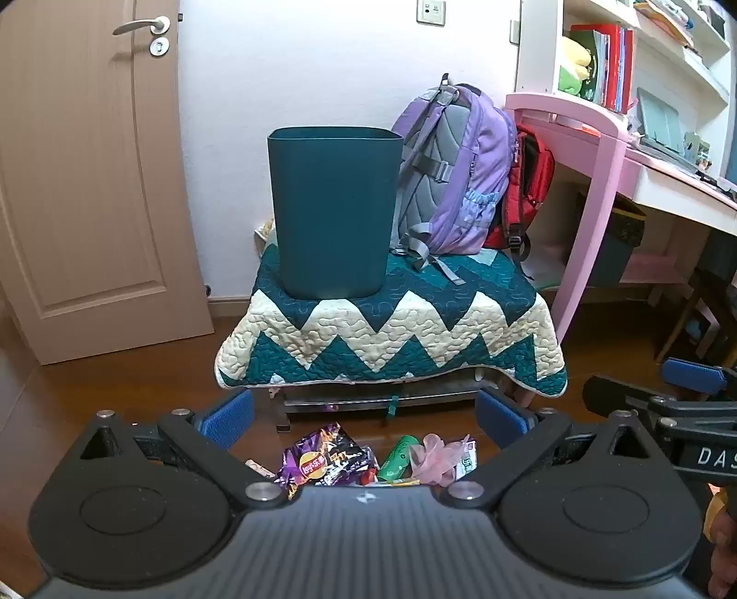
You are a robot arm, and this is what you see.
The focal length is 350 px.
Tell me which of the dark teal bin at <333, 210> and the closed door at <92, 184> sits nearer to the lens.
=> the dark teal bin
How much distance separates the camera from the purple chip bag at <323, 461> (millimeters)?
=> 712 mm
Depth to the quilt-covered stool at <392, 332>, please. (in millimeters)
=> 646 mm
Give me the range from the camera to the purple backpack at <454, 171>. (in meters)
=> 0.675 m
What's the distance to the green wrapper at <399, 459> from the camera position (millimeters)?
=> 725 mm
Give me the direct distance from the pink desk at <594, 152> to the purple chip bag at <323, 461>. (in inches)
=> 35.3 in
